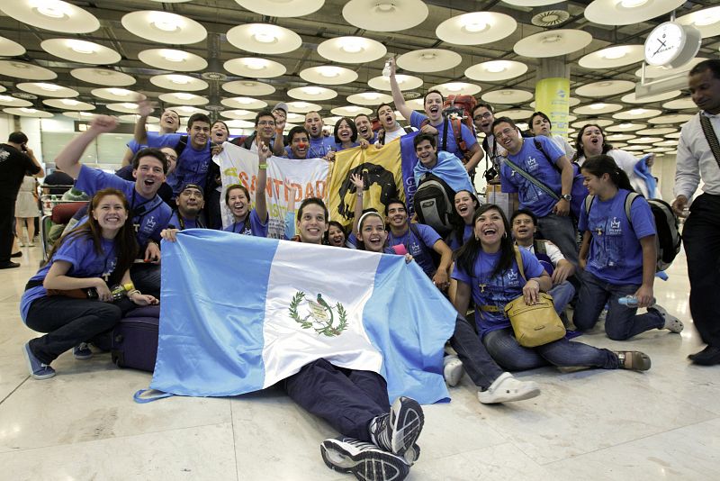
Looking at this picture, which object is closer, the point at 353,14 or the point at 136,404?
the point at 136,404

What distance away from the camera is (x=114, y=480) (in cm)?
156

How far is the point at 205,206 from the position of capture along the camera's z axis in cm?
412

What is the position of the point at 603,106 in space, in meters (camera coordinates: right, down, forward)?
(7.58, -4.16, 13.70)

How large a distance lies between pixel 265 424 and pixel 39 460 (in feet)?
2.79

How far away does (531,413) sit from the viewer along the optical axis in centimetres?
213

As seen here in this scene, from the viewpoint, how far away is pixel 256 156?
14.0ft

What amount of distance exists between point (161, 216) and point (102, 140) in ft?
60.9

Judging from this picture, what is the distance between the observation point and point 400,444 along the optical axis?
1.52 metres

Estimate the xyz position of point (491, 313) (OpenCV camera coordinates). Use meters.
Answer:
(0.85, 0.47, 2.83)

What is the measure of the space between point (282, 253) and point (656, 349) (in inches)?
108

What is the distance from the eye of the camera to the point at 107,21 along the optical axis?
9.61 m

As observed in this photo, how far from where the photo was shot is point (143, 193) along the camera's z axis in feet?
9.97

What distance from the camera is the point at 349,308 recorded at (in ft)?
8.64

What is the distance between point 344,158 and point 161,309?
7.93 ft

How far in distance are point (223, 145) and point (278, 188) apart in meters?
0.64

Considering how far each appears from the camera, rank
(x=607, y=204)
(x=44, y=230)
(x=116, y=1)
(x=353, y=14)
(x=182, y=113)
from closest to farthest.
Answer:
(x=607, y=204) → (x=44, y=230) → (x=353, y=14) → (x=116, y=1) → (x=182, y=113)

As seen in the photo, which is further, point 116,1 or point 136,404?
point 116,1

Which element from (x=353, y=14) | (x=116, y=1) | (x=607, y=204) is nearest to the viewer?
(x=607, y=204)

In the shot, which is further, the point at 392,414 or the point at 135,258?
the point at 135,258

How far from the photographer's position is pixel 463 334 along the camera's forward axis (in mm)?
2520

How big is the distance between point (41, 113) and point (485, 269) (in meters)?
17.2

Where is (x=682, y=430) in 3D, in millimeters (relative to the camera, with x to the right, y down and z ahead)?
(1445, 849, 1972)
